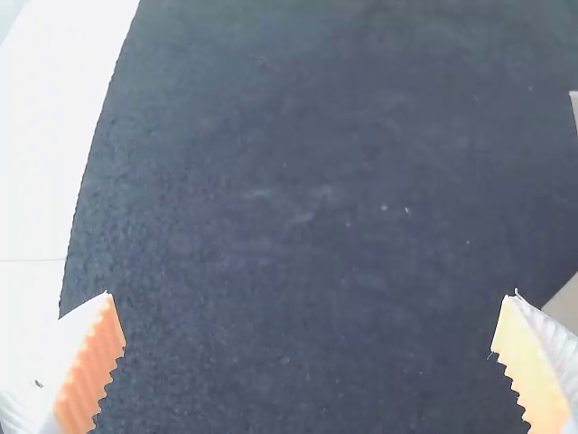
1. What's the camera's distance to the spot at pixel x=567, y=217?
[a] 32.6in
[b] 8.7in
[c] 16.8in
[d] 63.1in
[c] 16.8in
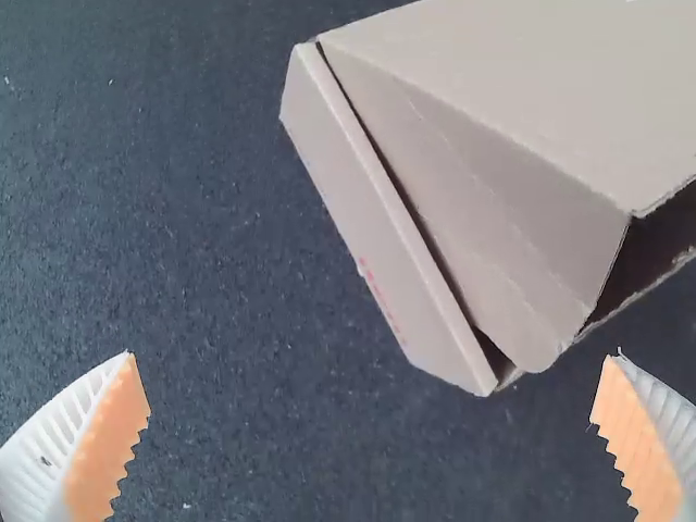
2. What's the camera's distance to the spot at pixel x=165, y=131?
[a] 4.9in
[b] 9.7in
[b] 9.7in
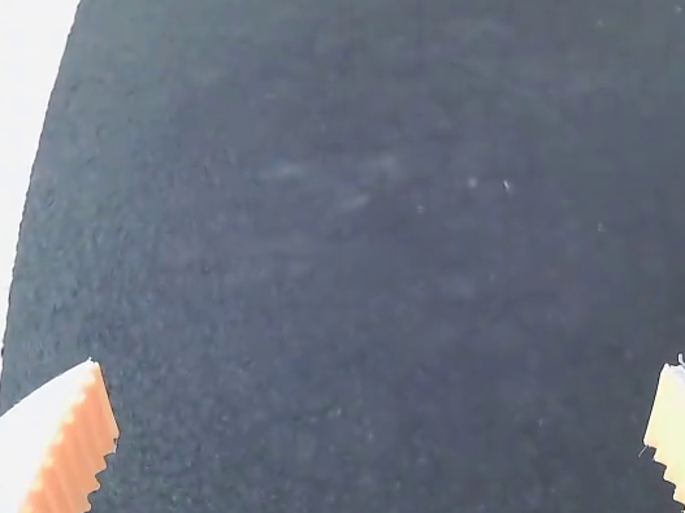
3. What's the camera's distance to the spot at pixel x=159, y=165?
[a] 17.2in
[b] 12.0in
[a] 17.2in
